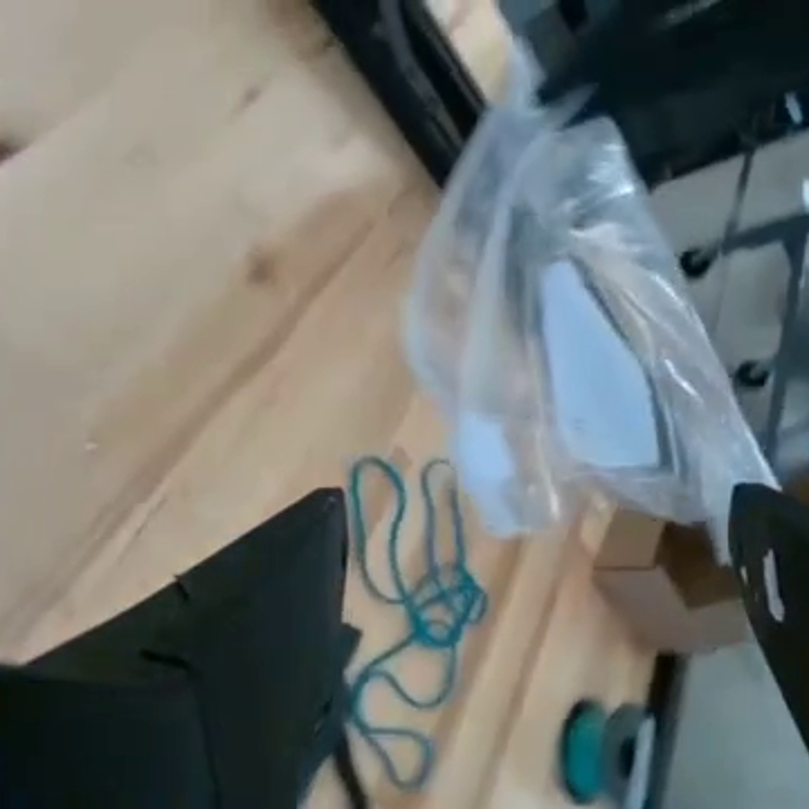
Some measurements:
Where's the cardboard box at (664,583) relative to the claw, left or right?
right

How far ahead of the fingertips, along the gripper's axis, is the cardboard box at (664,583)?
about 34.7 centimeters

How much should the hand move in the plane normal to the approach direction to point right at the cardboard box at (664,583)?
right 12.3 centimeters and down 24.9 centimeters

